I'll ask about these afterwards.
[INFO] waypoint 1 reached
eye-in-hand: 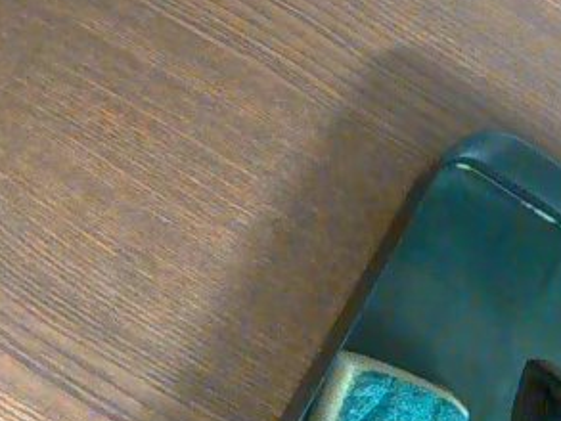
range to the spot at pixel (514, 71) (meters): 0.30
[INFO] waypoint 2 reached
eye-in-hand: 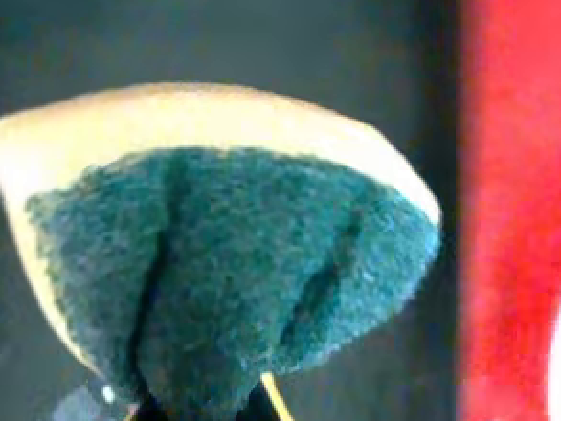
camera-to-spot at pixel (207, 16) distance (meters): 0.23
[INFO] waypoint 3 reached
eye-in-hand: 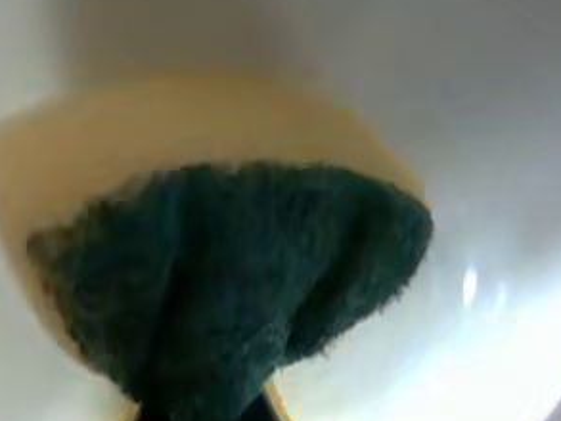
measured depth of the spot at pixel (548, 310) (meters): 0.13
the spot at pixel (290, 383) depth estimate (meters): 0.12
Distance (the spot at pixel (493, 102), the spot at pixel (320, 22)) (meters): 0.04
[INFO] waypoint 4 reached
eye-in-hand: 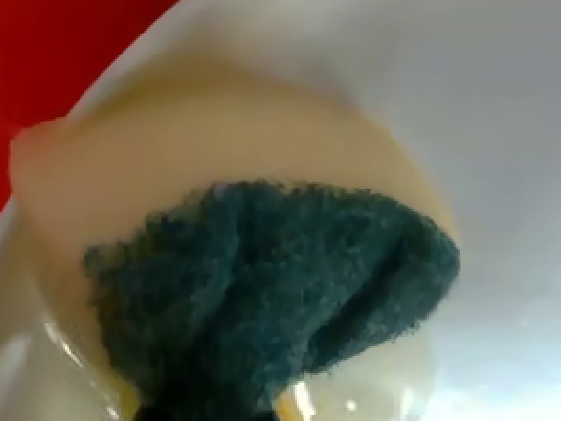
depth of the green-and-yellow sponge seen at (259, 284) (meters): 0.09
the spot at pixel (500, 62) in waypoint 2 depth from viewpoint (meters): 0.24
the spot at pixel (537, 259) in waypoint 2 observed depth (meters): 0.24
